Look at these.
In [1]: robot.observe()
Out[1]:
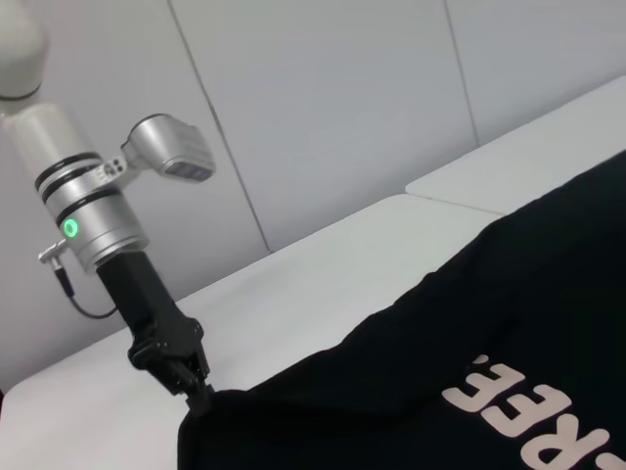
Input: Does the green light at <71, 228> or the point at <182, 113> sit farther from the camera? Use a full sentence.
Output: Depth comparison of the green light at <71, 228> and the point at <182, 113>: the farther is the point at <182, 113>.
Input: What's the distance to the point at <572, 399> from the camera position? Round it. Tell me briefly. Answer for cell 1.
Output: The depth of the point at <572, 399> is 38cm.
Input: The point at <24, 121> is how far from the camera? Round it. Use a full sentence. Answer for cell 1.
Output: From the look of it, the point at <24, 121> is 50cm from the camera.
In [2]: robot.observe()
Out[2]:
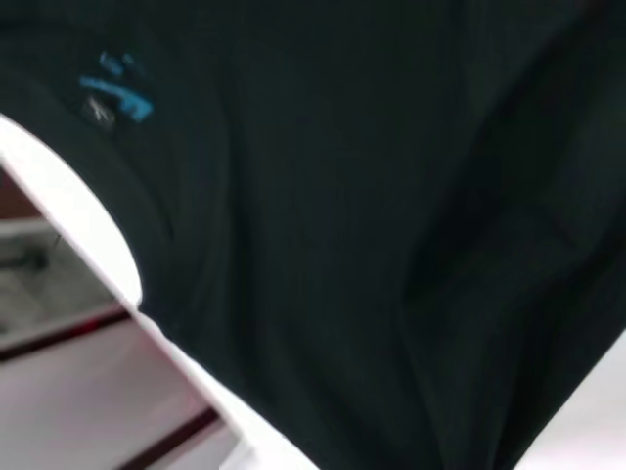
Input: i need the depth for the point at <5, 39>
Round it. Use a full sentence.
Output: The z-distance from the camera to the point at <5, 39> is 31cm.
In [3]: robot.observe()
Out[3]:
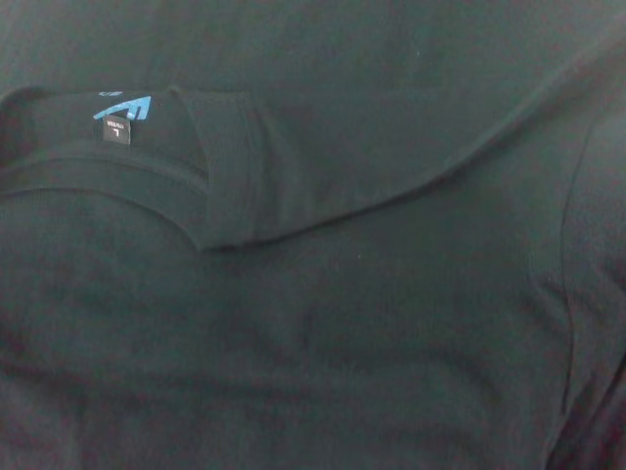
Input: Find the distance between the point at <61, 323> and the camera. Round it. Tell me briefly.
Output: The point at <61, 323> appears at a camera distance of 29cm.
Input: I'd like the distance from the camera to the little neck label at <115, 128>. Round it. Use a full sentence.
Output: From the lens, the little neck label at <115, 128> is about 34cm away.
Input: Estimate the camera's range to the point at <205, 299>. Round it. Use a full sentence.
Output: The range from the camera to the point at <205, 299> is 27cm.
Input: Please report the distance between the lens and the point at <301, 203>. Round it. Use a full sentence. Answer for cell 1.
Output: Relative to the camera, the point at <301, 203> sits at a depth of 90cm.
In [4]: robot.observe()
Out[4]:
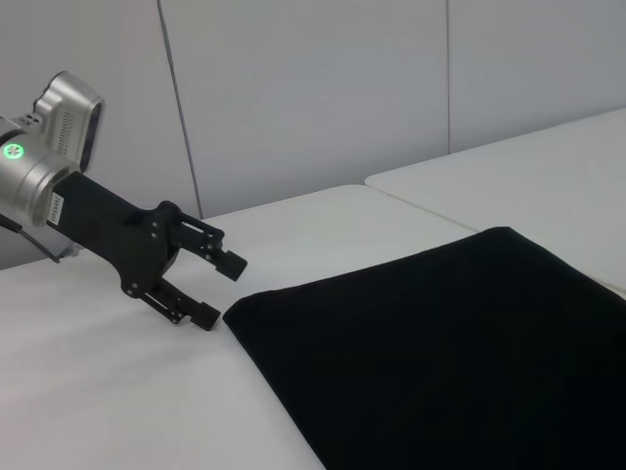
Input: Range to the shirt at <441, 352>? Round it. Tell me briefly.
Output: The camera is separated from the shirt at <441, 352> by 40cm.
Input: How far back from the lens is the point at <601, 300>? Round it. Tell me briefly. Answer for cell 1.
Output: The point at <601, 300> sits 47cm from the camera.
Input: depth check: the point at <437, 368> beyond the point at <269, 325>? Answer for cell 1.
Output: no
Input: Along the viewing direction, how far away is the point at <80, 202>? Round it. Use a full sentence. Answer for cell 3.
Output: In camera coordinates, the point at <80, 202> has a depth of 32cm.
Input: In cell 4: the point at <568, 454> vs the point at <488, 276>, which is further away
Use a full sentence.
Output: Measured from the camera, the farther of the point at <568, 454> and the point at <488, 276> is the point at <488, 276>.
